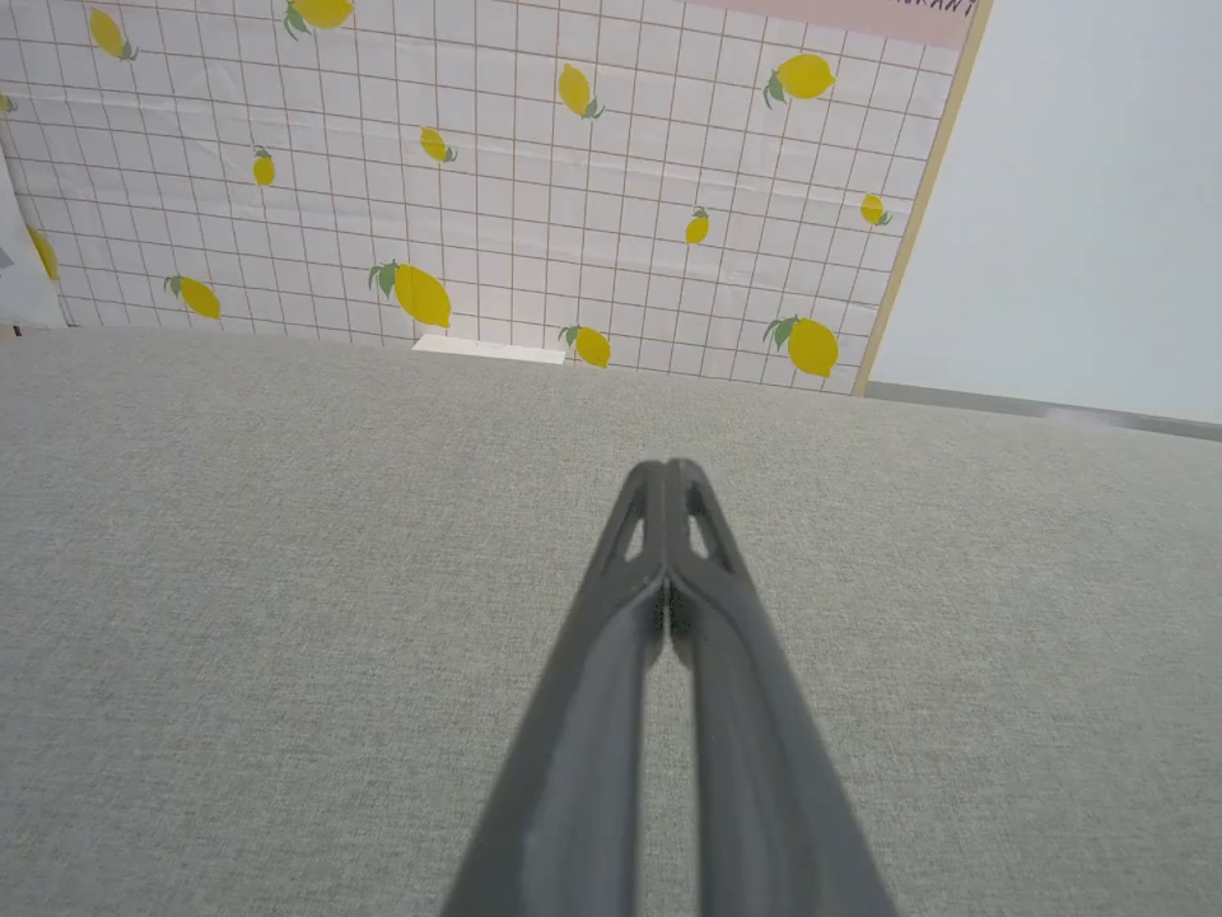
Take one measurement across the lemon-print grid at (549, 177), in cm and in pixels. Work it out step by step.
True size ≈ 119.4 cm
Edges: (2, 129), (907, 209)
Size in the image = sqrt((907 - 2)^2 + (209 - 129)^2) = 909 px
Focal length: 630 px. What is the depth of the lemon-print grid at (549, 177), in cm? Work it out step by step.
Depth = focal length * true size / size in the image = 630 * 119.4 / 909 = 82.8 cm
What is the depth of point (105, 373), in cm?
36.9
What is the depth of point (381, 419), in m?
0.343
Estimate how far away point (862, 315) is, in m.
0.897
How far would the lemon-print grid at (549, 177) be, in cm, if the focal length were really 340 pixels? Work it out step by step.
Depth = focal length * true size / size in the image = 340 * 119.4 / 909 = 44.7 cm
